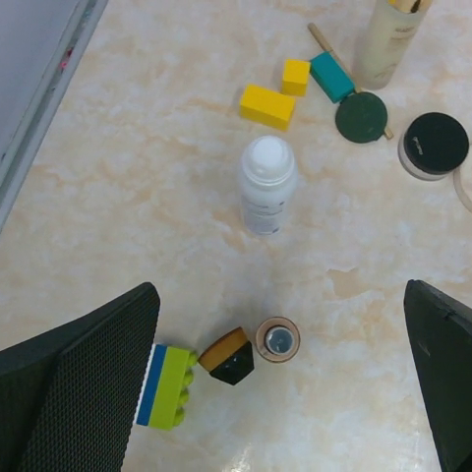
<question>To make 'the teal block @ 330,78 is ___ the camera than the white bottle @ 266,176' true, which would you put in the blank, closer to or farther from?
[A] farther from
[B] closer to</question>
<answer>A</answer>
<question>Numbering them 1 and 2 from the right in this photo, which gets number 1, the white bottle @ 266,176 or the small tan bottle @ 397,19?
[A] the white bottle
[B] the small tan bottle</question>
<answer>B</answer>
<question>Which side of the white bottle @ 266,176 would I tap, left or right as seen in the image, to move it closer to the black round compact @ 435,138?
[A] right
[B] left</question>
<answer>B</answer>
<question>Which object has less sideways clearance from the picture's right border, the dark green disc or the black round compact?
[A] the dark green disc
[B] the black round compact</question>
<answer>B</answer>
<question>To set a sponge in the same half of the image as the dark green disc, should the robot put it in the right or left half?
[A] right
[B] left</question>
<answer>A</answer>
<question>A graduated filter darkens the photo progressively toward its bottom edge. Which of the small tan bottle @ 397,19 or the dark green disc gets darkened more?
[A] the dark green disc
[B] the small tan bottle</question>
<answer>A</answer>
